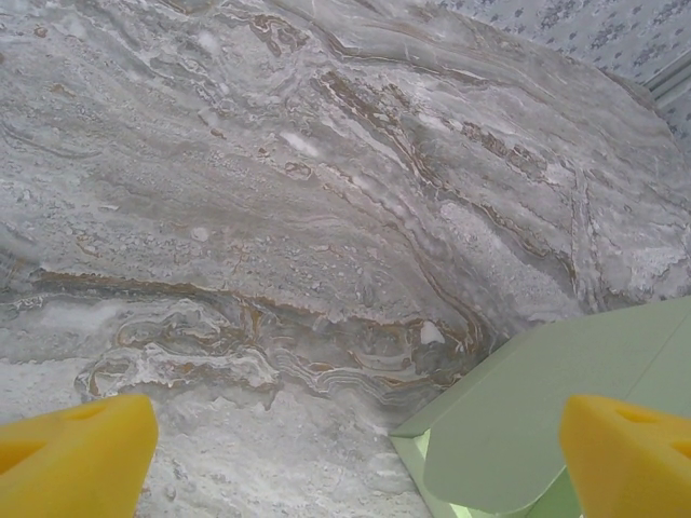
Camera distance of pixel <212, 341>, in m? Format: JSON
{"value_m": 0.249}
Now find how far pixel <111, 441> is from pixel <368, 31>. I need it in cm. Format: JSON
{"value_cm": 45.4}
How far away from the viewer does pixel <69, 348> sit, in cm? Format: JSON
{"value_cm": 21.6}
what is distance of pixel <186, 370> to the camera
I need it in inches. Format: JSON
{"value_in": 9.3}
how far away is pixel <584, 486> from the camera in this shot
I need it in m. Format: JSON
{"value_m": 0.085}
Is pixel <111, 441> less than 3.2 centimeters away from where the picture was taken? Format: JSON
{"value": false}
